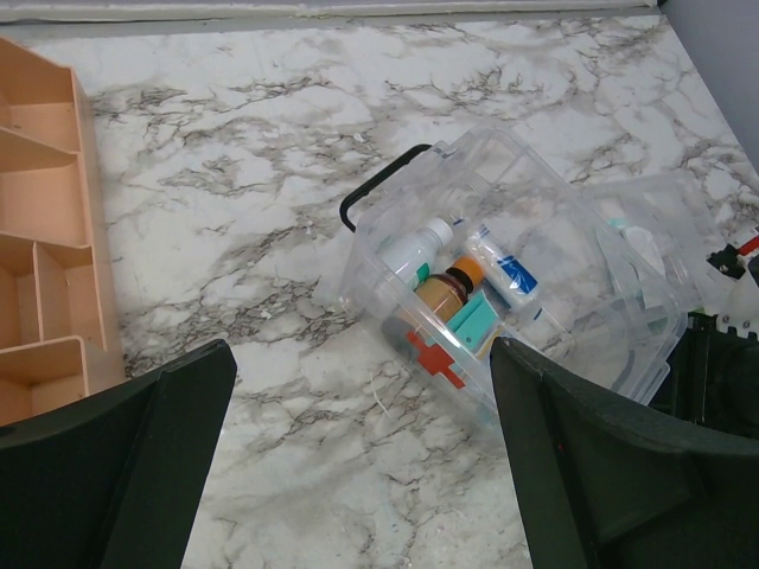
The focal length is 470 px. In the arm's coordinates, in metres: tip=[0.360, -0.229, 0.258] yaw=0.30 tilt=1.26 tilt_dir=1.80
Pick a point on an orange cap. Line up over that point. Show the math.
Orange cap: pixel (465, 263)
Going straight down, the gripper lands at: (304, 422)
Error right in the image ~ 0.130 m
Error up in the image ~ 0.135 m
Image right, in the arm's axes = (cos(yaw), sin(yaw)) = (cos(0.30), sin(0.30)) = (0.955, 0.296)
Image up, in the arm's axes = (-sin(yaw), cos(yaw)) = (-0.296, 0.955)
Move = error right * image right + error up * image up = 0.130 * (0.955, 0.296) + 0.135 * (-0.296, 0.955) = (0.084, 0.167) m
Target = tip + move = (0.360, -0.229) + (0.084, 0.167) = (0.444, -0.062) m
Distance to move = sqrt(0.084**2 + 0.167**2) = 0.187 m
Lined up to begin with (within 0.02 m)? 0.187 >= 0.02, so no
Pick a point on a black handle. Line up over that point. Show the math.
Black handle: pixel (381, 177)
Going straight down, the gripper lands at: (304, 422)
Error right in the image ~ 0.042 m
Error up in the image ~ 0.176 m
Image right, in the arm's axes = (cos(yaw), sin(yaw)) = (cos(0.30), sin(0.30)) = (0.955, 0.296)
Image up, in the arm's axes = (-sin(yaw), cos(yaw)) = (-0.296, 0.955)
Move = error right * image right + error up * image up = 0.042 * (0.955, 0.296) + 0.176 * (-0.296, 0.955) = (-0.012, 0.181) m
Target = tip + move = (0.360, -0.229) + (-0.012, 0.181) = (0.348, -0.048) m
Distance to move = sqrt((-0.012)**2 + 0.181**2) = 0.181 m
Lined up to begin with (within 0.02 m)? 0.181 >= 0.02, so no
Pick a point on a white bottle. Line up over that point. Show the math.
White bottle: pixel (409, 255)
Going straight down, the gripper lands at: (304, 422)
Error right in the image ~ 0.075 m
Error up in the image ~ 0.132 m
Image right, in the arm's axes = (cos(yaw), sin(yaw)) = (cos(0.30), sin(0.30)) = (0.955, 0.296)
Image up, in the arm's axes = (-sin(yaw), cos(yaw)) = (-0.296, 0.955)
Move = error right * image right + error up * image up = 0.075 * (0.955, 0.296) + 0.132 * (-0.296, 0.955) = (0.033, 0.148) m
Target = tip + move = (0.360, -0.229) + (0.033, 0.148) = (0.393, -0.081) m
Distance to move = sqrt(0.033**2 + 0.148**2) = 0.152 m
Lined up to begin with (within 0.02 m)? 0.152 >= 0.02, so no
